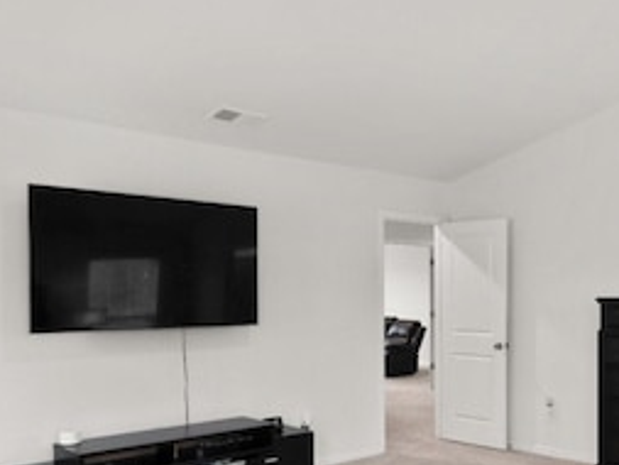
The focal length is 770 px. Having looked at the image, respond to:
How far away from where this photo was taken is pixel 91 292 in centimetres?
445

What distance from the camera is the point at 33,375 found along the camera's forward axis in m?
4.45

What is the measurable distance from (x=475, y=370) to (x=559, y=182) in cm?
167

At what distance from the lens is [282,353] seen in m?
5.39

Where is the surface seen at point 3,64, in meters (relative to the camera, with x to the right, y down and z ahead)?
(-1.39, -0.77, 4.00)

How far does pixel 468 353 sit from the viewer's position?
6.10 meters

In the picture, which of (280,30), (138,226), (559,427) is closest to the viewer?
(280,30)

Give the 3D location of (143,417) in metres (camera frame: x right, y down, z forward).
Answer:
(-0.96, 1.11, 4.79)

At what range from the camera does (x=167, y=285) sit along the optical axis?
4727 mm

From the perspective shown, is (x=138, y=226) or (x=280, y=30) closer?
(x=280, y=30)

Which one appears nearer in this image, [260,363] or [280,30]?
[280,30]

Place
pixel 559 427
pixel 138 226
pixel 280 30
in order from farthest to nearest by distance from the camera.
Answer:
pixel 559 427, pixel 138 226, pixel 280 30

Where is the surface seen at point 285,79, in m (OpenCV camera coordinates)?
(-0.11, -0.83, 4.38)

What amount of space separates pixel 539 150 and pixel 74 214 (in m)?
3.29

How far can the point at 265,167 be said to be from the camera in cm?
538

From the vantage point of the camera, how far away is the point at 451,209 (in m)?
6.36

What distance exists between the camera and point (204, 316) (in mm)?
4857

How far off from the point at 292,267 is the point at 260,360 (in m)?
0.68

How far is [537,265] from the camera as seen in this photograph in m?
5.69

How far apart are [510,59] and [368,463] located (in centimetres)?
302

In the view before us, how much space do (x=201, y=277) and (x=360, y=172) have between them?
161cm

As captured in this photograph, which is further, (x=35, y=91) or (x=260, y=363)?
(x=260, y=363)

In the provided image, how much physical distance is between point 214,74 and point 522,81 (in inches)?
73.4
